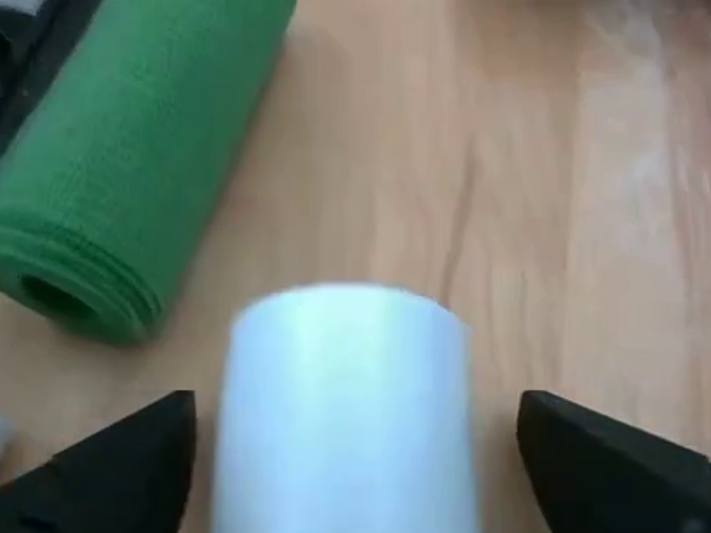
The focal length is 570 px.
Estimate the camera's range to the white cylinder. A rough figure will do.
8 cm
The green roll closer than 10 cm to the fingertips? (yes/no)
Yes
